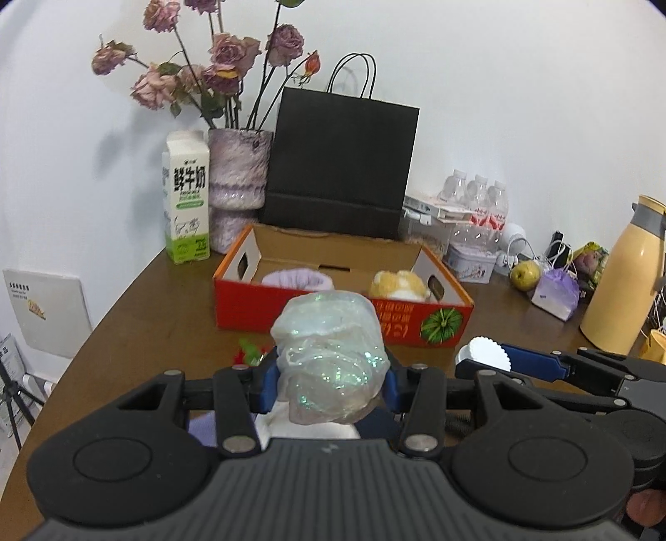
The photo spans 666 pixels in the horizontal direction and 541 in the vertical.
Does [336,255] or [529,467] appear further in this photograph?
[336,255]

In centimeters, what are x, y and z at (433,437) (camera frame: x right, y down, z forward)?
(2.4, 3.7, 6.2)

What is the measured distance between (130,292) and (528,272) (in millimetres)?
775

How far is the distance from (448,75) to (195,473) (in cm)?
76.3

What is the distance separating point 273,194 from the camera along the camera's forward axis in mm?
541

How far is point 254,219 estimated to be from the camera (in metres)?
0.565

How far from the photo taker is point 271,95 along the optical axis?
54.6 cm

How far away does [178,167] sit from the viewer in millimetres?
442

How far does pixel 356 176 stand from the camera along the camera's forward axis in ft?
1.765

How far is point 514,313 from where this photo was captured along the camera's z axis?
0.522m

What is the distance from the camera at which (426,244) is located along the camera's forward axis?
60.5 centimetres

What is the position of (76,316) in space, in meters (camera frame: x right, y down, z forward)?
(-0.775, 0.120, 0.706)

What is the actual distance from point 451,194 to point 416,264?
8.18 inches

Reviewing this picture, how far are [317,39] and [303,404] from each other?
672 millimetres

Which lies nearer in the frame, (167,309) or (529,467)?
(529,467)

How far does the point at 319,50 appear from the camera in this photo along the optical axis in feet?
1.704

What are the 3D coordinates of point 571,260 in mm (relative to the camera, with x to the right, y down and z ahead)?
(700, -49, 705)

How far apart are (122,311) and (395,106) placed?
548 millimetres

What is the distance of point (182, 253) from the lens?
1.670ft

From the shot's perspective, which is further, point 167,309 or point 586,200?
point 586,200

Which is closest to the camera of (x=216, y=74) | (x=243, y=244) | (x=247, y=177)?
(x=216, y=74)

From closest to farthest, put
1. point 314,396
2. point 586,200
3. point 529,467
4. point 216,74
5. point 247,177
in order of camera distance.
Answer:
point 529,467, point 314,396, point 216,74, point 247,177, point 586,200

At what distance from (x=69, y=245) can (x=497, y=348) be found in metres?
0.951
